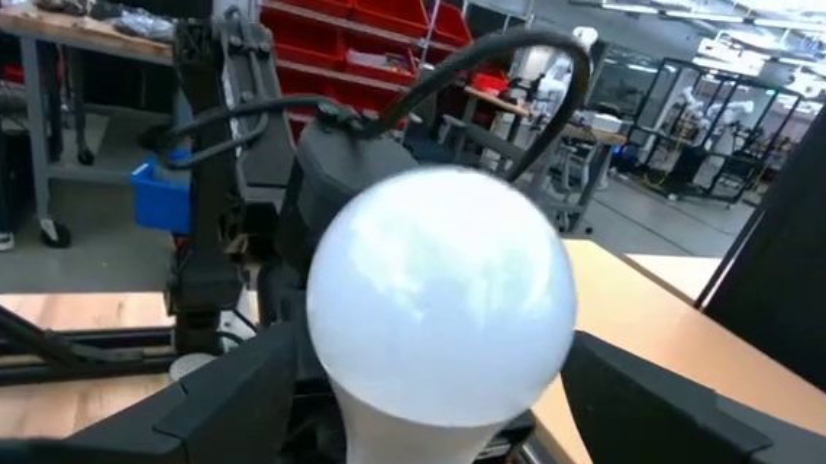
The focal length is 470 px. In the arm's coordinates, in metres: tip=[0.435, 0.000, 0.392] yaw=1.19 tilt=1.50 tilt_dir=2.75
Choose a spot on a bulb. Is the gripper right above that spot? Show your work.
Bulb: pixel (441, 290)
Going straight down, the gripper lands at: (433, 342)
Offset right in the picture ≈ -0.005 m
Offset up in the picture ≈ -0.019 m (as if seen from straight overhead; perspective puts the point's pixel above the landing spot)
Picture right, in the arm's axes = (cos(yaw), sin(yaw)) = (cos(1.19), sin(1.19)) = (0.372, 0.928)
Picture up, in the arm's axes = (-sin(yaw), cos(yaw)) = (-0.928, 0.372)
Move = offset right × picture right + offset up × picture up = -0.005 × (0.372, 0.928) + (-0.019) × (-0.928, 0.372) = (0.016, -0.012) m
New position = tip + move = (0.435, 0.000) + (0.016, -0.012) = (0.451, -0.012) m
Length of the move = √(0.016² + (-0.012)²) = 0.02000 m
Lined up (within 0.02 m)? 0.02000 ≥ 0.02, so no
